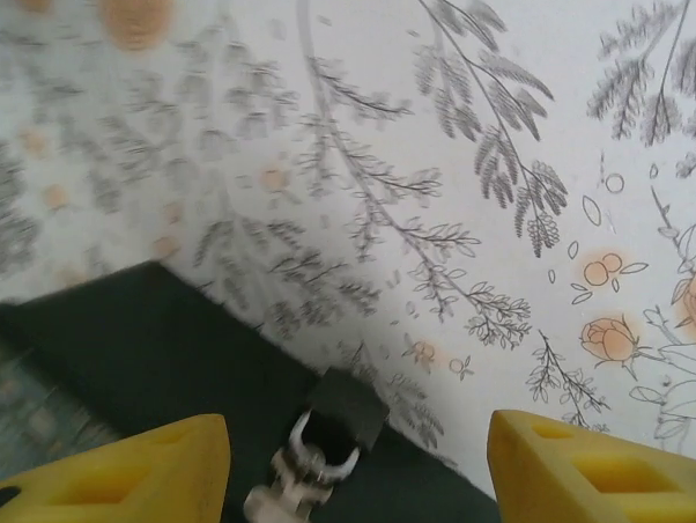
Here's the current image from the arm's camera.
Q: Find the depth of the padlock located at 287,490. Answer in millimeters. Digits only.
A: 140
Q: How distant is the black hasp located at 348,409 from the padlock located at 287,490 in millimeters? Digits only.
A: 41
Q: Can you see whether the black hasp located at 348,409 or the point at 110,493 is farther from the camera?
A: black hasp located at 348,409
